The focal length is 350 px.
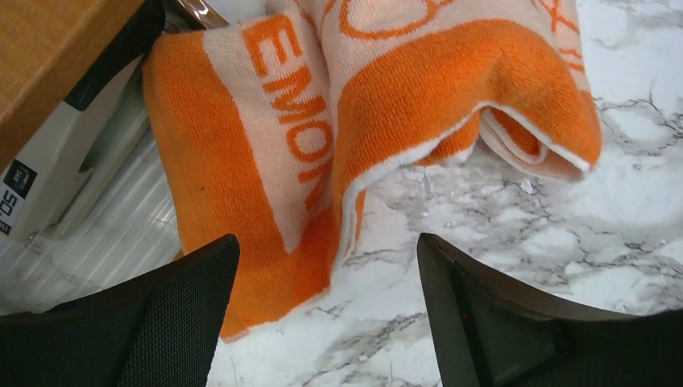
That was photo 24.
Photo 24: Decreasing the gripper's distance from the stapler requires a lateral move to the left.
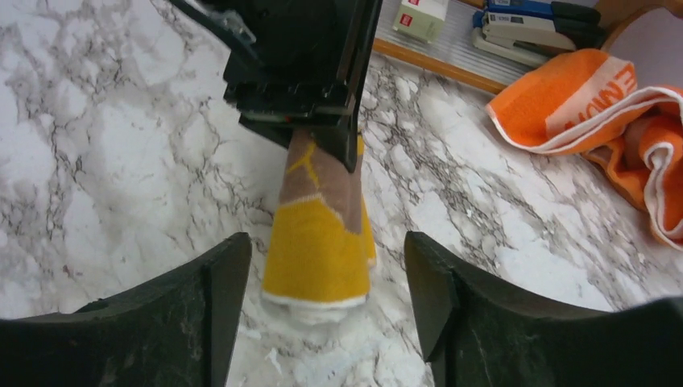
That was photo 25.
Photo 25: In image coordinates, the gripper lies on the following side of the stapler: left.
